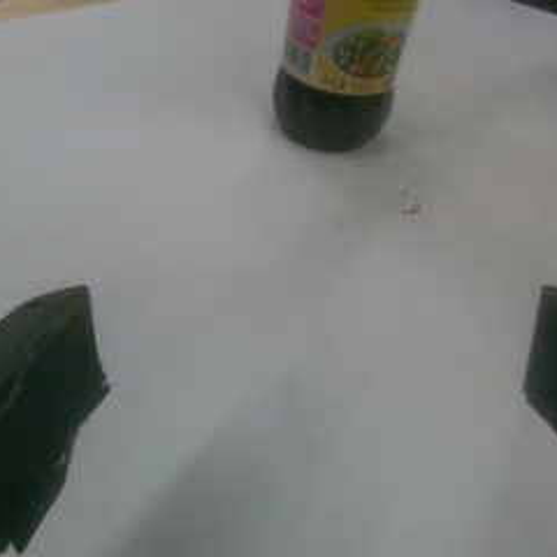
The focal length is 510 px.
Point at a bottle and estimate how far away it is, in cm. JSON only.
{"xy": [346, 33], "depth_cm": 22.6}
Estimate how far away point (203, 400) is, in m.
0.159
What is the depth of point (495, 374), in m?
0.180
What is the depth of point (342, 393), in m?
0.167
